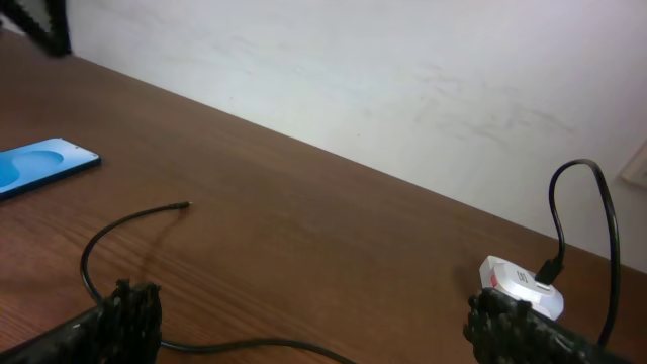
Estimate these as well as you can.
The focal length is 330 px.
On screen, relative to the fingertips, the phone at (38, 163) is higher.
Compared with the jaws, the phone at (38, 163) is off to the left.
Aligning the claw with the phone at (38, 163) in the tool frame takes 0.322 m left and 0.064 m down.
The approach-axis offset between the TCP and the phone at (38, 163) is 0.270 m.
